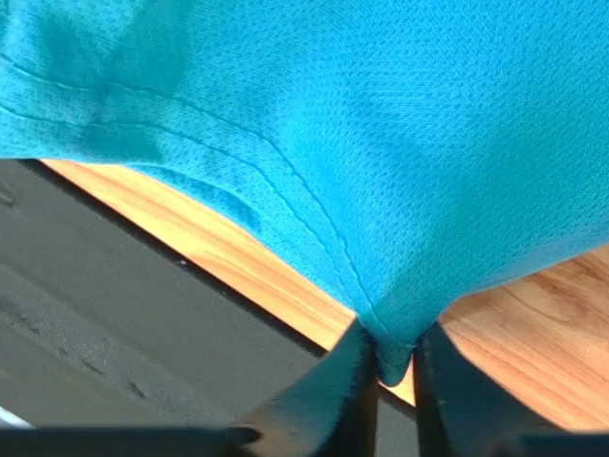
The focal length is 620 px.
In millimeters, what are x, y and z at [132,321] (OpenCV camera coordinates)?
(-49, 27, 189)

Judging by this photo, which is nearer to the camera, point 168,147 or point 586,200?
point 586,200

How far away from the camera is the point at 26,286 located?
0.20 meters

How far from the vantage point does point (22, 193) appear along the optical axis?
0.18 m

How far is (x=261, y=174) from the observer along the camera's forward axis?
0.443 feet

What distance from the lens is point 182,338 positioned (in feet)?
0.61

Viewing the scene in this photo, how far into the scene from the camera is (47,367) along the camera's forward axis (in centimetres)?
21.8

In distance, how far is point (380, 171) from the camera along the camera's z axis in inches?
4.74

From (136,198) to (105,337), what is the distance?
5.7cm

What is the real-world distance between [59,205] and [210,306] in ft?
0.15

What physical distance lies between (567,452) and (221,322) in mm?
149

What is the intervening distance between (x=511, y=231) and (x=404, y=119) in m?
0.03

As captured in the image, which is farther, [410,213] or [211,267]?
[211,267]

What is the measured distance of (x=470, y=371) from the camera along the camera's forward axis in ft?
0.33

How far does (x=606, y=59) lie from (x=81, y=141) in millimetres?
106

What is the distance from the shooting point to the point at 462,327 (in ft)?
0.47

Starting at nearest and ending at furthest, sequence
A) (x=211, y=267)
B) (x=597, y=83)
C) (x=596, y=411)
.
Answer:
(x=597, y=83), (x=596, y=411), (x=211, y=267)

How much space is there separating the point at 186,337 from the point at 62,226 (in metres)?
0.04

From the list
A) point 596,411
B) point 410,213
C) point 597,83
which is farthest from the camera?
point 596,411

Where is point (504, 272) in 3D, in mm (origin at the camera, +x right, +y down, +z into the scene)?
(40, 9, 119)

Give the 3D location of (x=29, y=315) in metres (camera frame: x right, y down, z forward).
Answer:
(-0.084, 0.027, 0.206)

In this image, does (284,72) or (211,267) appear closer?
(284,72)

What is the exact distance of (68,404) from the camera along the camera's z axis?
22.7 cm
